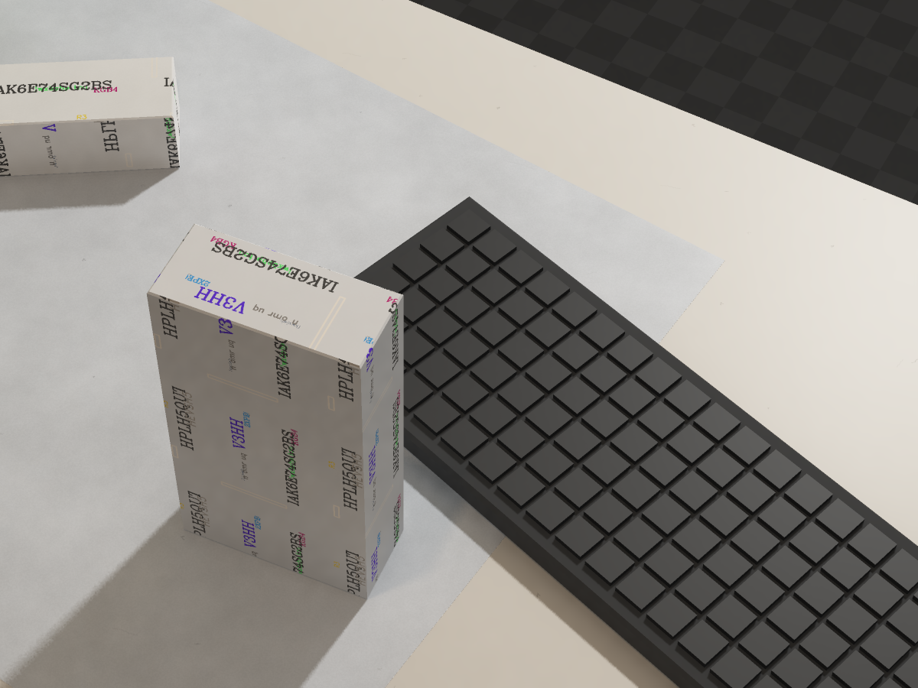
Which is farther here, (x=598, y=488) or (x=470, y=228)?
(x=470, y=228)

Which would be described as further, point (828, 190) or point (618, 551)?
point (828, 190)

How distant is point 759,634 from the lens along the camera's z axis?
0.894 meters

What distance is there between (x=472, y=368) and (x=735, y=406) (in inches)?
5.07

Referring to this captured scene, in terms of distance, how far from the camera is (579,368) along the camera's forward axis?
3.233ft

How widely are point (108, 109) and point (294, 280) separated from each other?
0.945ft

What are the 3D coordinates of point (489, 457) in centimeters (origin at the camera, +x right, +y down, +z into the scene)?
(1.4, 5.4, 95.0)

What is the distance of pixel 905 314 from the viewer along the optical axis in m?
1.032

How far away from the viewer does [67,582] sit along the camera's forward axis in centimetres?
92.3

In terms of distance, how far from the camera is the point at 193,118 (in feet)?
3.633

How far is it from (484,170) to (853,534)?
0.293 meters

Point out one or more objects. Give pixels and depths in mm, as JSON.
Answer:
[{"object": "keyboard", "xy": [639, 475], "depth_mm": 945}]

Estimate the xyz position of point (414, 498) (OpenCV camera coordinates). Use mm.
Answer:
(-21, 73, 956)

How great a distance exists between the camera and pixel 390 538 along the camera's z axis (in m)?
0.924

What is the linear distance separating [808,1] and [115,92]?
144.2cm

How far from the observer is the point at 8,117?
105.0 centimetres

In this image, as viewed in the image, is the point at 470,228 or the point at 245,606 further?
the point at 470,228

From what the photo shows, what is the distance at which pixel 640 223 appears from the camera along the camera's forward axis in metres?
1.066
